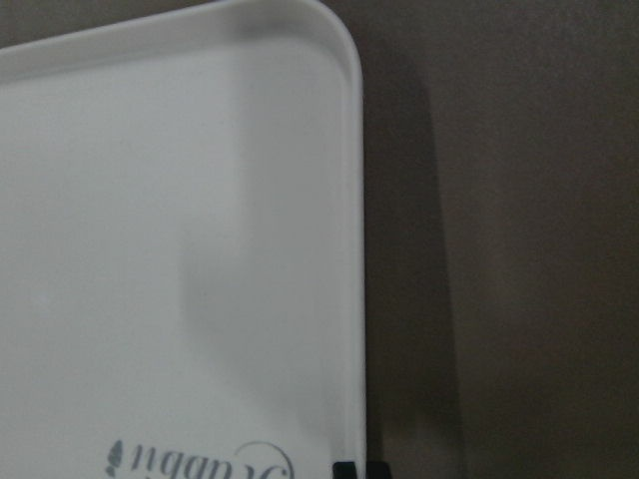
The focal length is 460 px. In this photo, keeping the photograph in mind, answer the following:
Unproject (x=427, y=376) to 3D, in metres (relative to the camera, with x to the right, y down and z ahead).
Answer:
(0.037, 0.048, 0.160)

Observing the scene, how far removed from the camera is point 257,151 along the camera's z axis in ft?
0.586

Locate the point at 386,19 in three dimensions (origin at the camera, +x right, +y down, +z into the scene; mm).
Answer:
(22, -74, 156)

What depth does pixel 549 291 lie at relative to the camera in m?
0.145

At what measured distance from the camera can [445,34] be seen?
150 mm

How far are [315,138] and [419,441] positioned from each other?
0.115 m

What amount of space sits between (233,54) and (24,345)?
166 mm

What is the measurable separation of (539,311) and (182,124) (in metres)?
0.151

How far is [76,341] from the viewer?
0.207 m

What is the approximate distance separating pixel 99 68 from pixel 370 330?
163 millimetres

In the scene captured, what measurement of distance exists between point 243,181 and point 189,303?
5.5 centimetres

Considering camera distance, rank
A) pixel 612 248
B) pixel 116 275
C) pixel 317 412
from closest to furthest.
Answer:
pixel 612 248 < pixel 317 412 < pixel 116 275

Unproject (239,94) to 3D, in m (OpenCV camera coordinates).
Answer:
(-0.032, -0.056, 0.181)

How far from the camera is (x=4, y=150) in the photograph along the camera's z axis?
0.223m

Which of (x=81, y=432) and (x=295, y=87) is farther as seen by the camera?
(x=81, y=432)

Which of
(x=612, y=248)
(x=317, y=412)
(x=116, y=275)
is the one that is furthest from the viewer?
(x=116, y=275)

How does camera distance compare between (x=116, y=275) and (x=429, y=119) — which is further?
(x=116, y=275)

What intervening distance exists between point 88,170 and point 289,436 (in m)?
0.143

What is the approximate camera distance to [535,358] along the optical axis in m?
0.148

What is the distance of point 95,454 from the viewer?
0.201 meters

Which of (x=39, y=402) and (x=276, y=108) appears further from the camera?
(x=39, y=402)

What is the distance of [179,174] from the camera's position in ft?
0.626

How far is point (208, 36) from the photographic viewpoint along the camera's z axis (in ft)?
0.601
